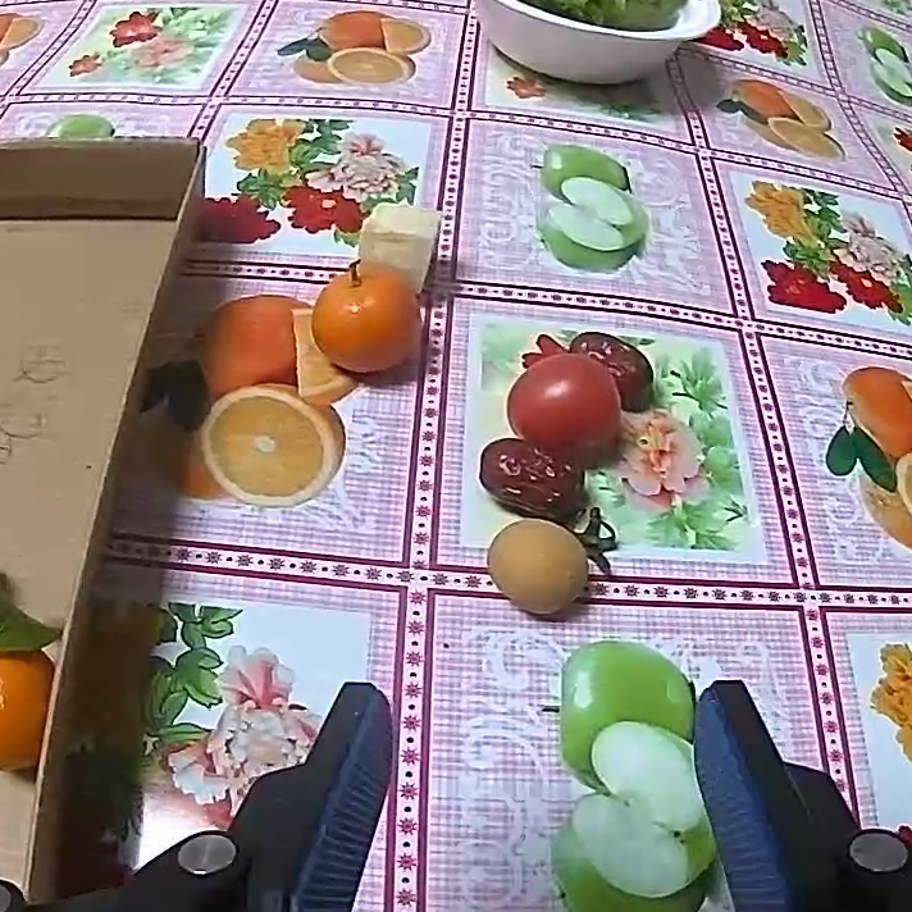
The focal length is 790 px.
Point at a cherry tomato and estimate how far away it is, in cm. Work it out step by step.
Position in the image: (562, 400)
Edges: (507, 406), (620, 406)
Size in pixels = 620 − 507 = 113 px
Real size ≈ 3.5 cm
Depth = focal length × real size ÷ size in pixels = 790 × 3.5 ÷ 113 = 24.5 cm
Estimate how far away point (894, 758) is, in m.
0.22
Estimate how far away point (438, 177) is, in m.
0.33
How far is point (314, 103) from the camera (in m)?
0.34
